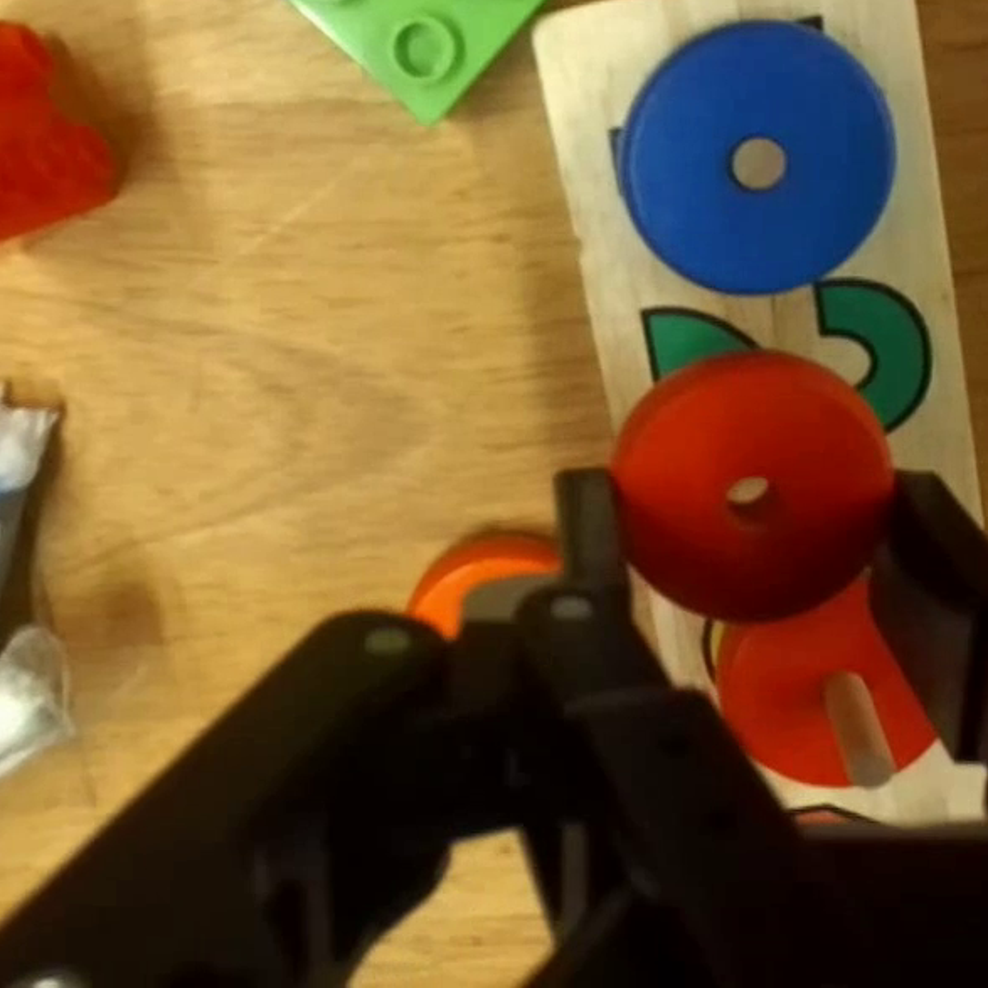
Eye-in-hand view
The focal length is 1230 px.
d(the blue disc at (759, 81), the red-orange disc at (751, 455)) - 5.2 centimetres
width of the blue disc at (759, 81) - 3.7 centimetres
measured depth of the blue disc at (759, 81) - 17.0 centimetres
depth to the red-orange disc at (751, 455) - 16.0 centimetres
